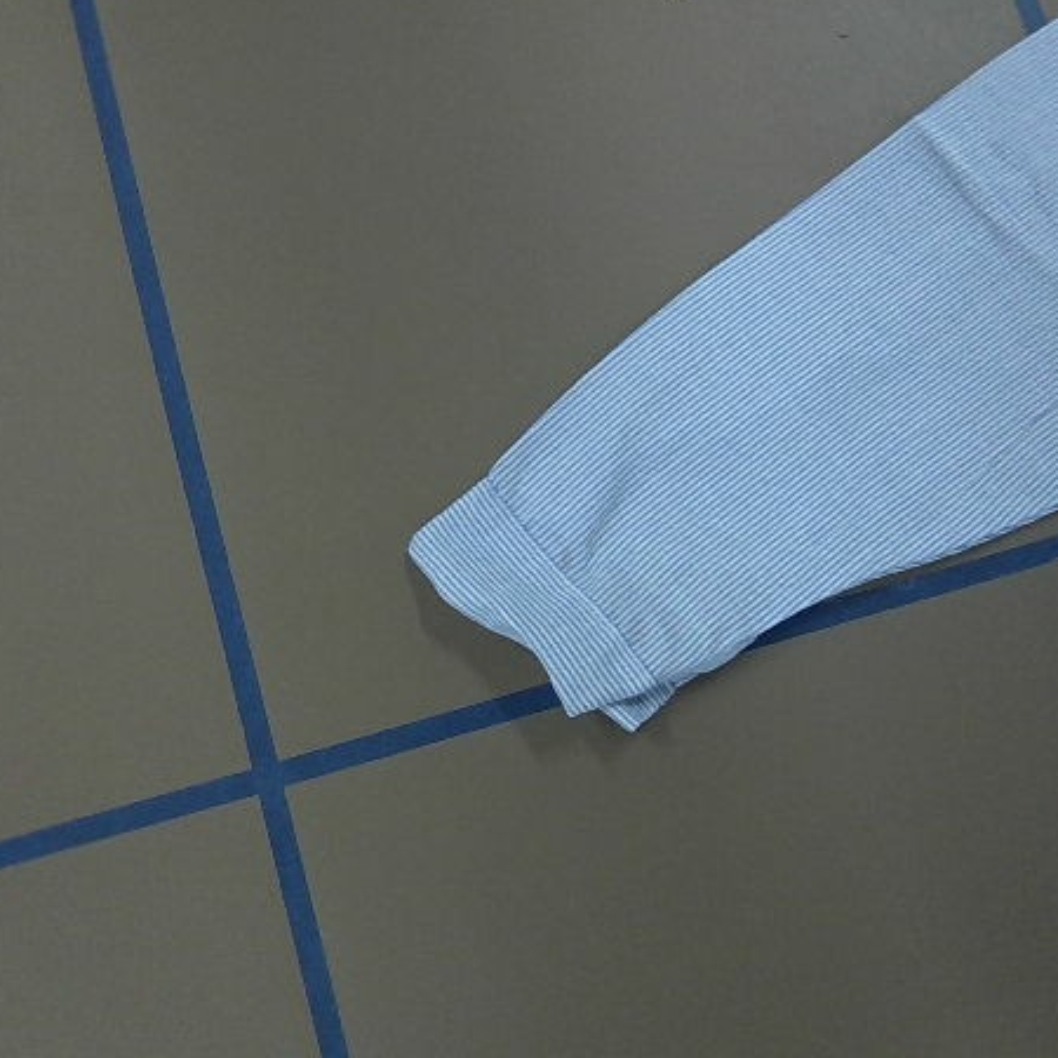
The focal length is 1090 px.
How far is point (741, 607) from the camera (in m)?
0.436
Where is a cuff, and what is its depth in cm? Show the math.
Pixel: (478, 553)
Edges: (442, 513), (607, 703)
Apparent span = √((607 - 442)² + (703 - 513)²) = 252 px
True span ≈ 9.9 cm
Distance from the camera = focal length × true span / apparent span = 1090 × 9.9 / 252 = 42.8 cm
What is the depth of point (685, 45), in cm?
47.7
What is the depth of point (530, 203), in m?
0.463
